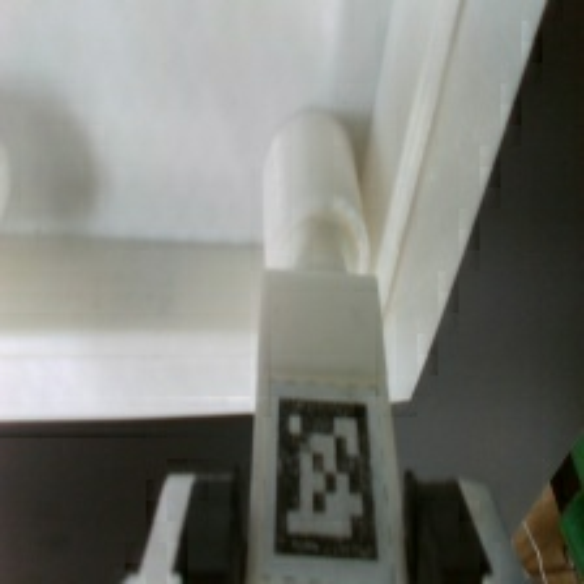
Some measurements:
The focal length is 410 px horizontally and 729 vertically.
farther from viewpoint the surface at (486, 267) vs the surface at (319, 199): The surface at (486, 267)
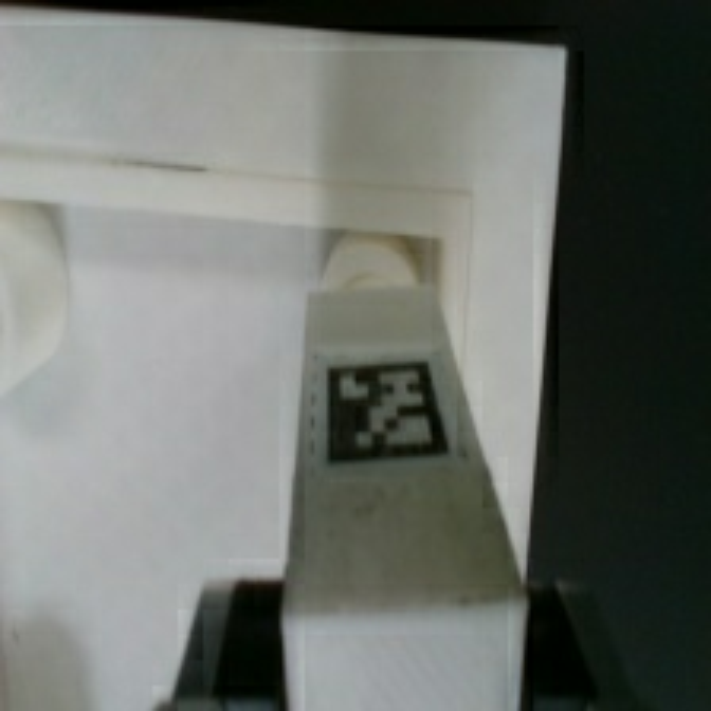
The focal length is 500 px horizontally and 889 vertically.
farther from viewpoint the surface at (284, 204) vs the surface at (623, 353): The surface at (623, 353)
